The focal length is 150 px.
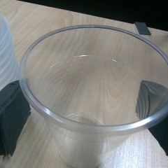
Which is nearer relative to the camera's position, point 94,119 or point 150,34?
point 94,119

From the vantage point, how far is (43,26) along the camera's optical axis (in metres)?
0.267

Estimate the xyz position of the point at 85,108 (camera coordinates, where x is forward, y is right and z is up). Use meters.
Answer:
(0.162, 0.001, -0.026)

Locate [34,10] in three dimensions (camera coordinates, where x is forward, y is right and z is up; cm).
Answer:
(30.7, -10.3, 15.2)

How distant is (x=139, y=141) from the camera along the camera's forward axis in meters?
0.147

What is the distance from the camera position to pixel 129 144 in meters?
0.143

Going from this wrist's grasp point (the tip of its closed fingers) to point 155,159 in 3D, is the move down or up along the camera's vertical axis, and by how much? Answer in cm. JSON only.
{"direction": "down", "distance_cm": 5.8}

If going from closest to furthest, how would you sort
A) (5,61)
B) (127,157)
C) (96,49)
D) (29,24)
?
(5,61) → (96,49) → (127,157) → (29,24)

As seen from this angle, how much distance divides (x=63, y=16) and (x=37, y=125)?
0.776 feet

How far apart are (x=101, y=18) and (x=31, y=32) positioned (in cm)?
14.6

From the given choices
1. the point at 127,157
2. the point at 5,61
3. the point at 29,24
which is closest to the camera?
the point at 5,61

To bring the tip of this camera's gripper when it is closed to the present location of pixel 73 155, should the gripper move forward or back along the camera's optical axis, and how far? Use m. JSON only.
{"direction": "back", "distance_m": 0.028}

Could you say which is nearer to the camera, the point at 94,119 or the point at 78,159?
the point at 78,159

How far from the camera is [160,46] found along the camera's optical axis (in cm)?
26.4

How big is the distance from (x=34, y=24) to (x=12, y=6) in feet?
0.310

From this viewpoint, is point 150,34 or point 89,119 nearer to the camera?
point 89,119

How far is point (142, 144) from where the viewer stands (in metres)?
0.145

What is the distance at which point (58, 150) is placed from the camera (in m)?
0.127

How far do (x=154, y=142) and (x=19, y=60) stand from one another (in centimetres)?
18.6

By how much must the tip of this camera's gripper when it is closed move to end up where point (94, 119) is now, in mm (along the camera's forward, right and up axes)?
(41, 11, -29)

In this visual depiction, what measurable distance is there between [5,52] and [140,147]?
0.136 m

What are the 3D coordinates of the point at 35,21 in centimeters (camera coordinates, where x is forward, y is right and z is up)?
(27.8, -9.2, 11.8)

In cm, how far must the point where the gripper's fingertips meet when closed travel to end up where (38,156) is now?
6.7

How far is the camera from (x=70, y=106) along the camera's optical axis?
158 millimetres

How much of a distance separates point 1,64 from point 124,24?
27.4 cm

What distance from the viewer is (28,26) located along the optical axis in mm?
264

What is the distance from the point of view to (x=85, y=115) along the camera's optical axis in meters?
0.158
